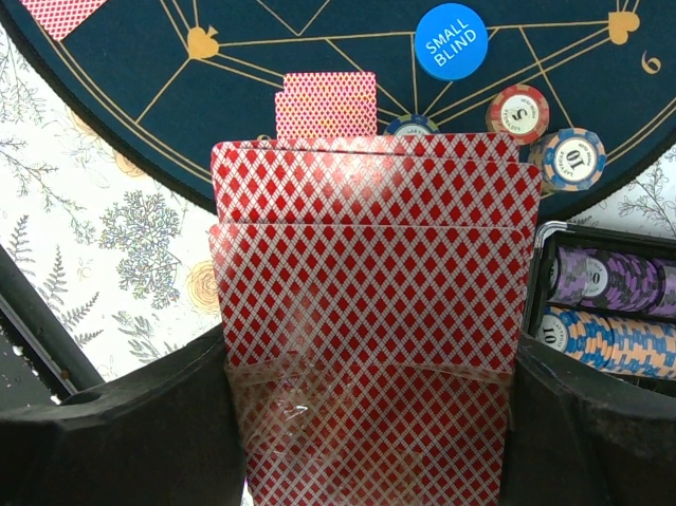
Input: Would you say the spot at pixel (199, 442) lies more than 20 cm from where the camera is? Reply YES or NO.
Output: NO
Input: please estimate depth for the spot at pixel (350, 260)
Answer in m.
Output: approximately 0.093 m
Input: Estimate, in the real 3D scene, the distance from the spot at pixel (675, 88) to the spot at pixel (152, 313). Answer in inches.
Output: approximately 16.1 in
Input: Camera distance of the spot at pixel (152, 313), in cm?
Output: approximately 34.2 cm
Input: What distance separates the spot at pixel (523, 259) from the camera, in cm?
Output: approximately 8.8 cm
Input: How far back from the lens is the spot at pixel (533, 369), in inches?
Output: approximately 3.4 in
